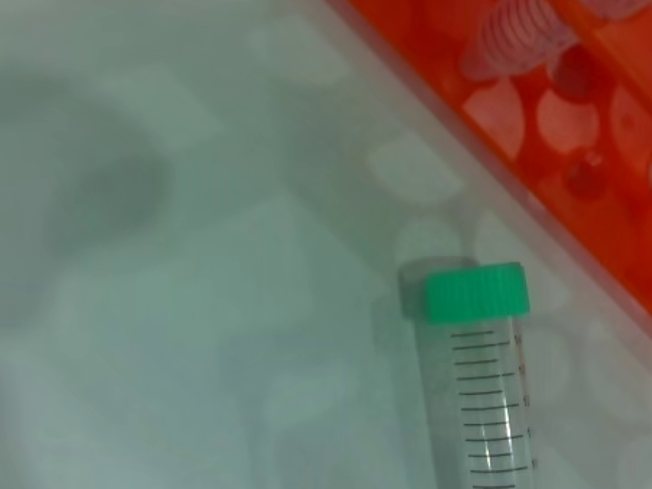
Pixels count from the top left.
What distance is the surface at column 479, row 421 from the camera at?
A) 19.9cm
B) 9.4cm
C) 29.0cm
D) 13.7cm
A) 19.9cm
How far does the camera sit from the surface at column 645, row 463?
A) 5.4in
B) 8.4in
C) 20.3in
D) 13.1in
B) 8.4in
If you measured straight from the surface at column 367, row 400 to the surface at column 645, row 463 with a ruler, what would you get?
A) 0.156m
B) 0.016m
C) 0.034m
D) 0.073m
D) 0.073m
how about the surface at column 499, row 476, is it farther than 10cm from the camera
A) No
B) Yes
B) Yes
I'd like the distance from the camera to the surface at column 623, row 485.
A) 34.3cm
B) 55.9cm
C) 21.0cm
C) 21.0cm
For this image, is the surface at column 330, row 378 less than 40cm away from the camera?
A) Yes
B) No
A) Yes
